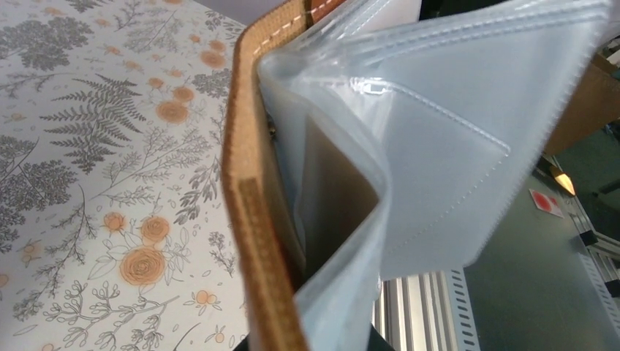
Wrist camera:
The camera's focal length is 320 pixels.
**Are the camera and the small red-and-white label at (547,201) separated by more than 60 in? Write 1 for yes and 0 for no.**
0

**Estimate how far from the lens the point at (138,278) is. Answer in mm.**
301

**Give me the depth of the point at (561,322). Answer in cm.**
51.5

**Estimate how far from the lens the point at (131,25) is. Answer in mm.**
491

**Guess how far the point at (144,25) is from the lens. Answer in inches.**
19.9

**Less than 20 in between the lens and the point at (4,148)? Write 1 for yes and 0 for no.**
1

